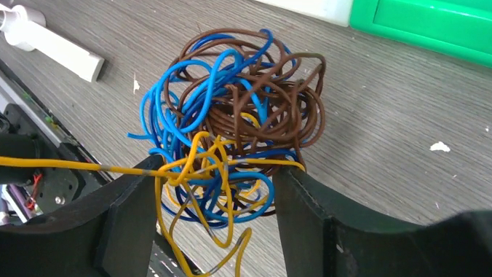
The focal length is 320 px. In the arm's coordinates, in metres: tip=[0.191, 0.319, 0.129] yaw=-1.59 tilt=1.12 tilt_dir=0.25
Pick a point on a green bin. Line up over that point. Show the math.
Green bin: pixel (474, 16)
Spot straight below the gripper: (290, 171)
Gap right in the image ~ 0.120 m
Gap up in the image ~ 0.076 m
Image right, in the arm's axes = (cos(yaw), sin(yaw)) = (cos(-1.59), sin(-1.59)) = (-0.019, -1.000)
Image up, in the arm's axes = (-sin(yaw), cos(yaw)) = (1.000, -0.019)
Move = gap right * image right + gap up * image up = 0.120 * (-0.019, -1.000) + 0.076 * (1.000, -0.019) = (0.074, -0.121) m
New position = tip + move = (0.191, 0.319) + (0.074, -0.121) = (0.265, 0.198) m
Distance to move = sqrt(0.074**2 + (-0.121)**2) = 0.142 m
Lined up to begin with (within 0.02 m)? 0.142 >= 0.02, so no
